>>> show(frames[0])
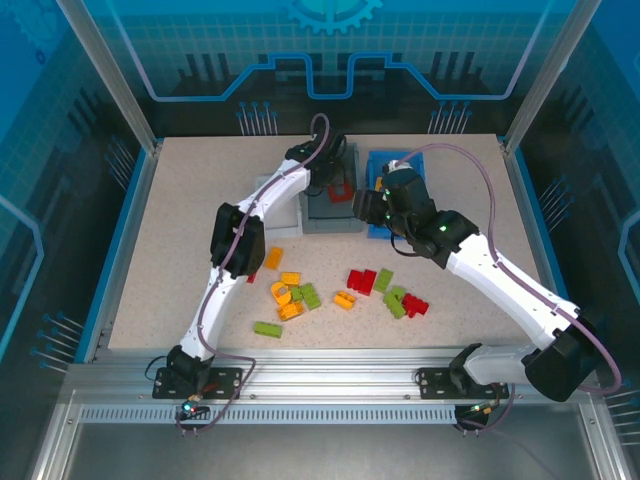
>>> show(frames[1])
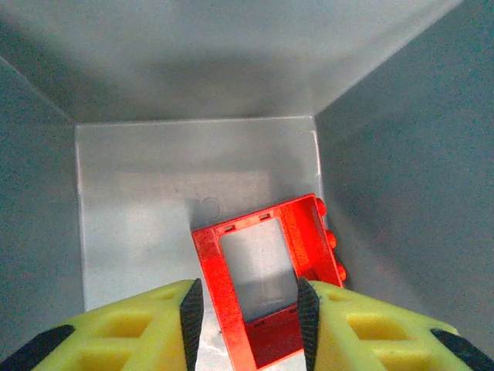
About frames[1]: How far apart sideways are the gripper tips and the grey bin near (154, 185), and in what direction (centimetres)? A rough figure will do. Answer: left by 5 cm
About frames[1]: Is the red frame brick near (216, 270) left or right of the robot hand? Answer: left
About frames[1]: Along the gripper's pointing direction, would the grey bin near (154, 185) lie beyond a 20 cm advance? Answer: nope
